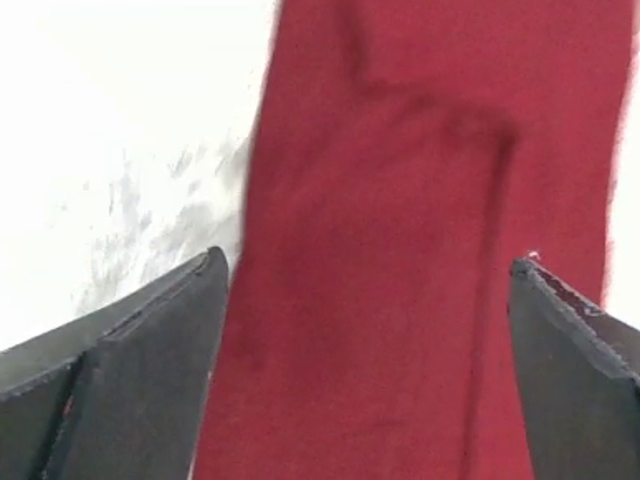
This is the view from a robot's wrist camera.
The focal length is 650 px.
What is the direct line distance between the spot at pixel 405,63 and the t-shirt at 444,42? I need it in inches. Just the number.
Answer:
1.1
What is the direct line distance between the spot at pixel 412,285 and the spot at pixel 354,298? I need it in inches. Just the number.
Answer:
1.4
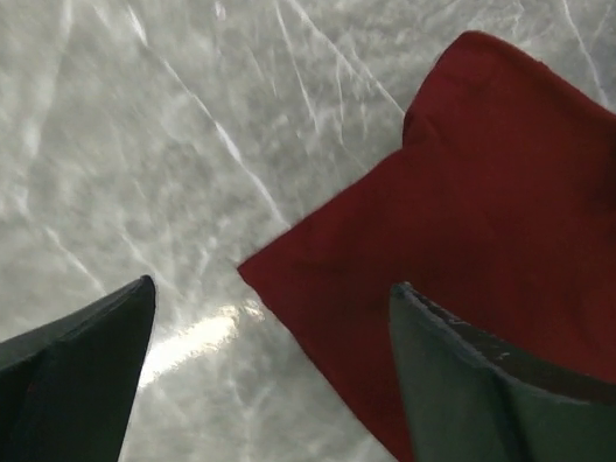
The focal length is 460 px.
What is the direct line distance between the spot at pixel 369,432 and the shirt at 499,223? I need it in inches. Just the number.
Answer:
5.9
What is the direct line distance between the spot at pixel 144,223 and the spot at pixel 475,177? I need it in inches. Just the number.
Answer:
8.4
